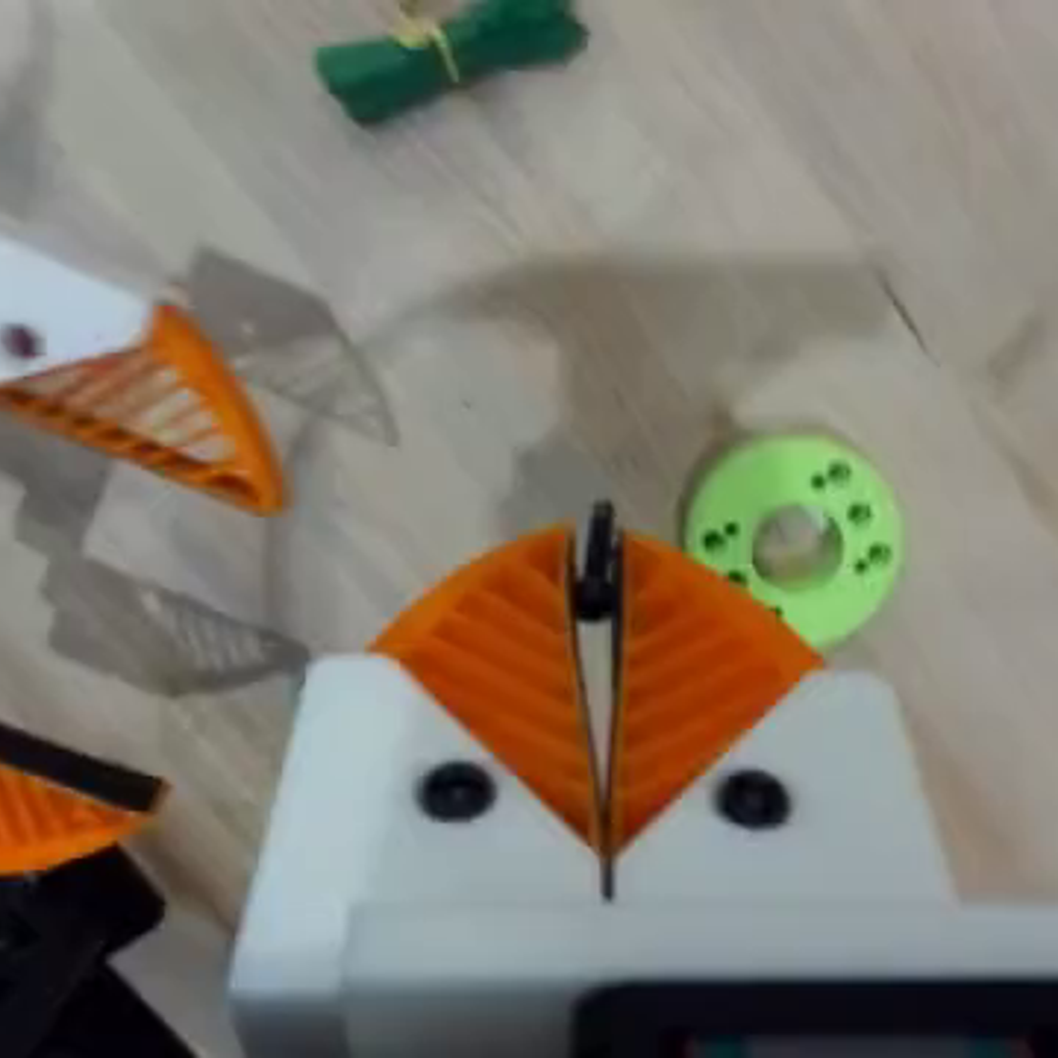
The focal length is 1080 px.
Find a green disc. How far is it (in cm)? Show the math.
Pixel: (789, 474)
Endpoints: (717, 462), (889, 590)
Span in pixels = sqrt((889 - 717)^2 + (590 - 462)^2) = 214 px
Real span: about 9.0 cm
Distance from the camera = focal length * real span / span in pixels = 1080 * 9.0 / 214 = 45.4 cm
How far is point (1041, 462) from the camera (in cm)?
45.9
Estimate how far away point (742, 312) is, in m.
0.439
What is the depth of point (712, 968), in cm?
10.3
